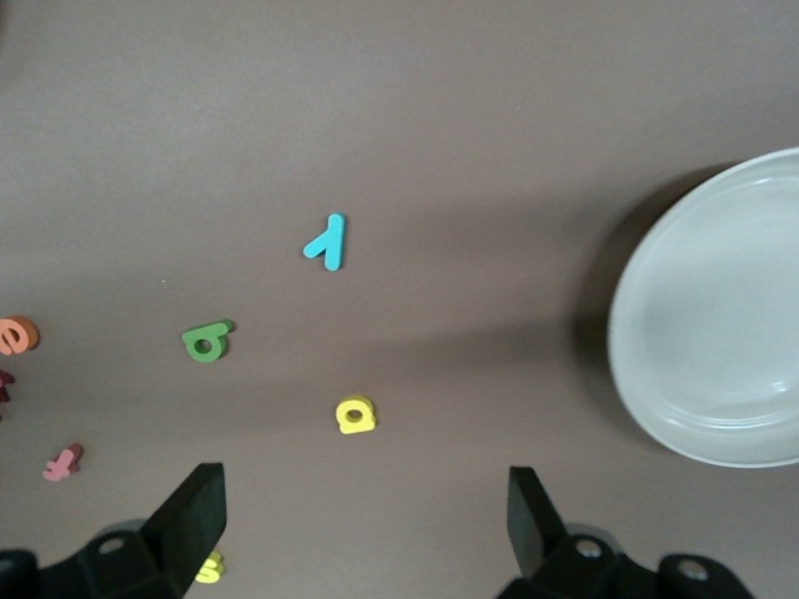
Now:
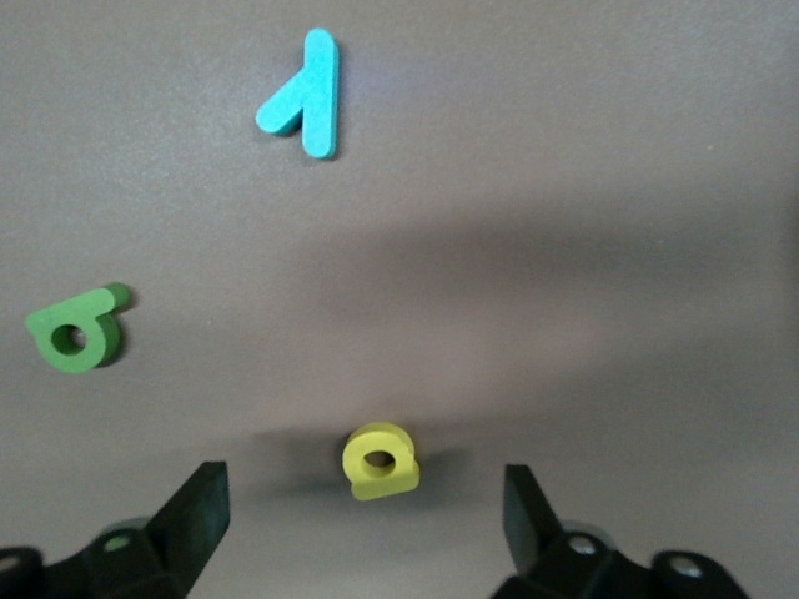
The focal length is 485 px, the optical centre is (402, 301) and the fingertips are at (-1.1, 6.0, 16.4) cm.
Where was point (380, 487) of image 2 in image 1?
[354, 427]
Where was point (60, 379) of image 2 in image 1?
[197, 365]
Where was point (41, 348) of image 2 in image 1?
[189, 350]
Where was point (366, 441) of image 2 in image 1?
[348, 405]
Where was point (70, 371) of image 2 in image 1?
[202, 361]
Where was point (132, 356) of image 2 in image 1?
[233, 354]
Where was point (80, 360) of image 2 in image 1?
[208, 356]
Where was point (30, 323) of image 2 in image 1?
[184, 337]
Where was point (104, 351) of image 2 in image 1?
[220, 352]
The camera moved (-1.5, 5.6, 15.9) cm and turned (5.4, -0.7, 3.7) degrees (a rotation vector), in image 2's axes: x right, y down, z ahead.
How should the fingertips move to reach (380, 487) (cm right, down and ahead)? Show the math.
Match in image 1: (354, 427)
Lens distortion: small, but the point shifts too little to triangulate reliably
Depth ≈ 16.7 cm
Right of the camera = (x - centre x) × depth / focal length = (380 - 402) × 16.7 / 485 = -0.8 cm
Down from the camera = (y - centre y) × depth / focal length = (487 - 301) × 16.7 / 485 = 6.4 cm
From the fingertips = (right, down, depth) - fingertips = (-0.8, 6.4, 16.7) - (-1.1, 6.0, 16.4) = (0.3, 0.4, 0.3) cm
Between the fingers? yes
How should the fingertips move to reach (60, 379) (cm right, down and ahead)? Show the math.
Match in image 1: (197, 365)
Lens distortion: small
Corrected for the turn = (197, 365) rotated by (-5.4, 0.7, -3.7) degrees = (206, 425)
Disparity in x = 206 - 60 = 146 px
Pixels from centre = 206 - 402 = -196 px
Depth = (focal length × move right - pixels from centre × move ahead) / disparity = (485 × (-1.5) - (-196) × 15.9) / 146 = (-727.5 - (-3116.4)) / 146 = 2388.9 / 146 = 16.4 cm
Right of the camera = (x - centre x) × depth / focal length = (60 - 402) × 16.4 / 485 = -11.6 cm
Down from the camera = (y - centre y) × depth / focal length = (379 - 301) × 16.4 / 485 = 2.6 cm
From the fingertips = (right, down, depth) - fingertips = (-11.6, 2.6, 16.4) - (-1.1, 6.0, 16.4) = (-10.5, -3.4, 0.0) cm
Between the fingers? no
